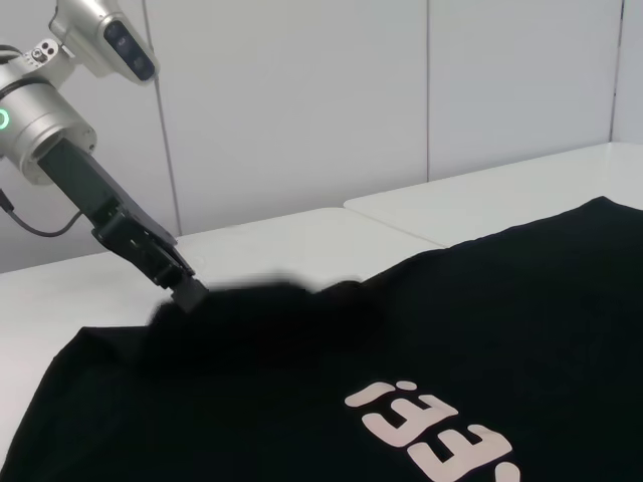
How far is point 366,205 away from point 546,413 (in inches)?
19.47

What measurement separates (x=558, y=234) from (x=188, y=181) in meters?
0.451

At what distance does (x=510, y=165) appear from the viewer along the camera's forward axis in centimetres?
99.5

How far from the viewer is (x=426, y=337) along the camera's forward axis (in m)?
0.459

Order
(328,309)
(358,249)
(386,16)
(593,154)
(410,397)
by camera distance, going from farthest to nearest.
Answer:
(593,154)
(386,16)
(358,249)
(328,309)
(410,397)

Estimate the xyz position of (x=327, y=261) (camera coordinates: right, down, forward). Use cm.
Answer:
(-0.1, 2.0, 63.3)

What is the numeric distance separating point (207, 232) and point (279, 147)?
0.158 meters

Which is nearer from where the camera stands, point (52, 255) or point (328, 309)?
point (328, 309)

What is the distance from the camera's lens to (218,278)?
60.6 centimetres

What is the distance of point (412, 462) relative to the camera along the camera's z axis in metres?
0.329

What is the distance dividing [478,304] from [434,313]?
4.1 centimetres

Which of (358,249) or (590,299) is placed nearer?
(590,299)

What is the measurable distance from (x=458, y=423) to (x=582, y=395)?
0.085m

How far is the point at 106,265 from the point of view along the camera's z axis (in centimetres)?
66.8

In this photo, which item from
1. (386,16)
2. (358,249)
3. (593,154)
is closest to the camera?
(358,249)

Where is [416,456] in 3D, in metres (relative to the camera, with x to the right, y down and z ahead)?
(0.048, 0.117, 0.333)

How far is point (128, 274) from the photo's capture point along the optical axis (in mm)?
638

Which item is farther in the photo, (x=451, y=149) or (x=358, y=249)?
(x=451, y=149)

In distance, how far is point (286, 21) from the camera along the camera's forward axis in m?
0.777

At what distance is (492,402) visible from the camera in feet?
1.237

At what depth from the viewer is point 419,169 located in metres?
0.931

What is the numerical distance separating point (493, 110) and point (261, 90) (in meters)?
0.381

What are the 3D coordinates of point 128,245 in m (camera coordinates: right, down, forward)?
(-0.150, 0.002, 0.461)
